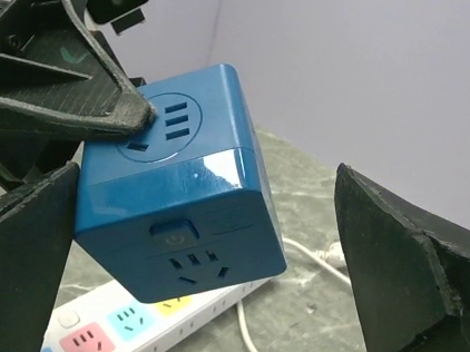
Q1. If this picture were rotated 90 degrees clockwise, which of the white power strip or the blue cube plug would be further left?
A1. the white power strip

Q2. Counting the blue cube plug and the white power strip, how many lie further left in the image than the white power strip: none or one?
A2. none

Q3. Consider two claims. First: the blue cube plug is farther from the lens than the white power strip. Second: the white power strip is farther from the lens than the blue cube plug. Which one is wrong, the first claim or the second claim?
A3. the first claim

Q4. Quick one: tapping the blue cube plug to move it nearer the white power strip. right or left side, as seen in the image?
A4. right

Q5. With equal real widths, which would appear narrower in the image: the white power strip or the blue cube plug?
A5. the white power strip

